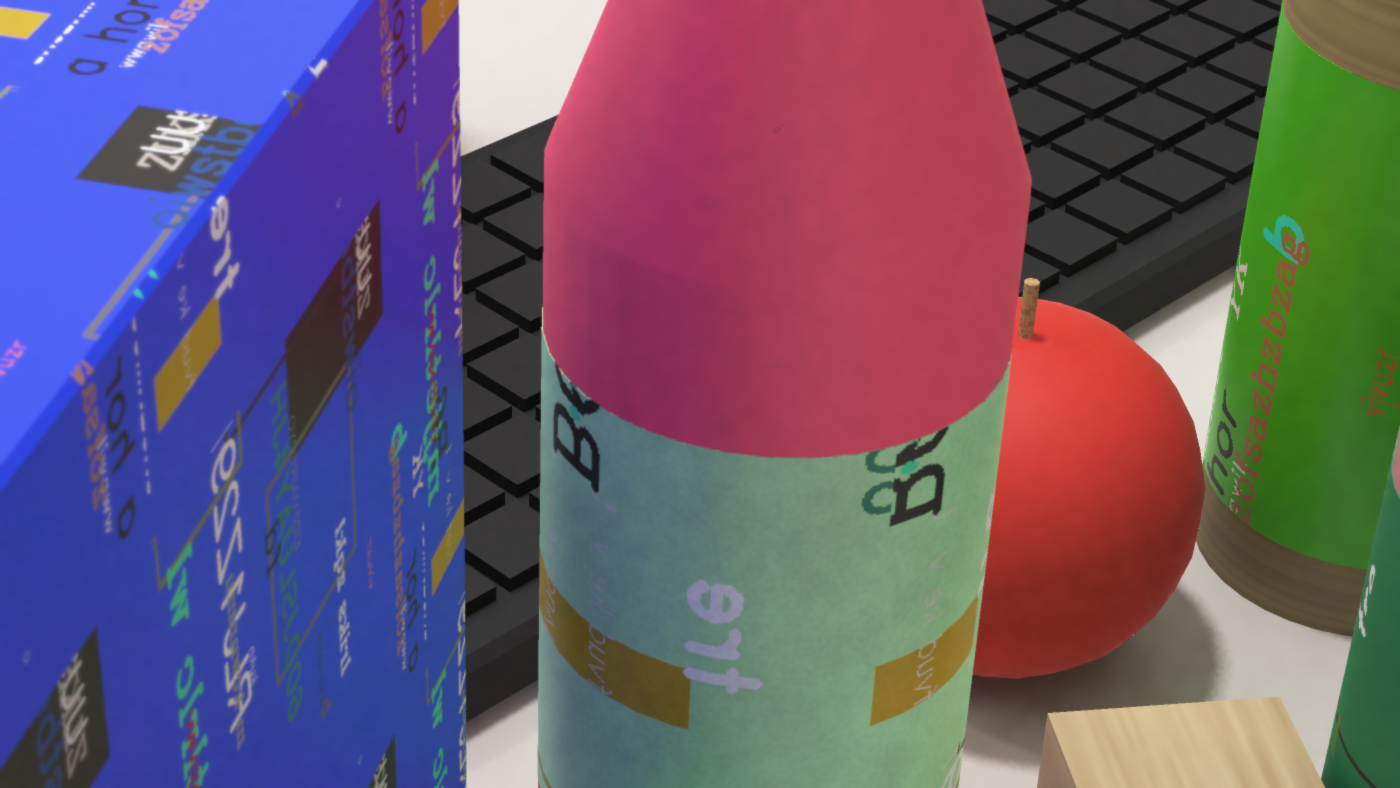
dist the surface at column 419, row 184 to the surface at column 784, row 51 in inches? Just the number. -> 1.8
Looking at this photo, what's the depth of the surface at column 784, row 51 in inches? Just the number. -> 12.1
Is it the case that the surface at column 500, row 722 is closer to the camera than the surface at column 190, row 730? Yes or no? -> no
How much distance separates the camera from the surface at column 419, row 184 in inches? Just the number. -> 11.3
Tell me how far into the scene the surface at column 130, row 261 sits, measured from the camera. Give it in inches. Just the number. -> 8.7
